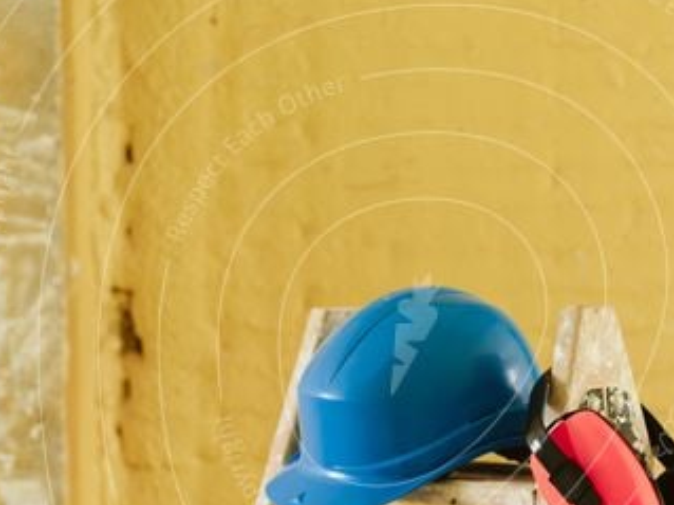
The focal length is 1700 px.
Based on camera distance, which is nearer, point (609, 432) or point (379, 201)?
point (609, 432)

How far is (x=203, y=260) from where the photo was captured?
8.46ft

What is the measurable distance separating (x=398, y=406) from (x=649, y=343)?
945 mm

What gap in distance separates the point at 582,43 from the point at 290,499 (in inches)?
42.0

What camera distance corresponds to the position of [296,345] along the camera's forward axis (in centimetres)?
255

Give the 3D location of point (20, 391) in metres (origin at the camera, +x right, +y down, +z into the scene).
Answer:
(-0.45, 0.20, 2.45)

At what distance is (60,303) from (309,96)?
487 mm

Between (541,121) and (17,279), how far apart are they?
0.81 meters

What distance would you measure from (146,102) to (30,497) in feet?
2.02

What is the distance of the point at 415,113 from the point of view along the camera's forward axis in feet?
8.48

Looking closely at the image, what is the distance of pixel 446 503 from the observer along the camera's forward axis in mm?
1731

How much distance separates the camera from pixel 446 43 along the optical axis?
102 inches

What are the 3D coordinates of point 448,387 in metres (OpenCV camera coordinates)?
(0.11, 0.14, 1.72)

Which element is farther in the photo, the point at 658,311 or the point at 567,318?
the point at 658,311

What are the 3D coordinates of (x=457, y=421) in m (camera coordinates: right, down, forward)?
(0.12, 0.17, 1.73)

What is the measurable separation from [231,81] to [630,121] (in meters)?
0.61

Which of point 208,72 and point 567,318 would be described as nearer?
point 567,318

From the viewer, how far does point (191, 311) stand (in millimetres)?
2572

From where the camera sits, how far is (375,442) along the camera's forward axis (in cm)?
174

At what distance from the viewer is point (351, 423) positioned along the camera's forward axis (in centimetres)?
175

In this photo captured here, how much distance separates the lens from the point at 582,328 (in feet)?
5.40
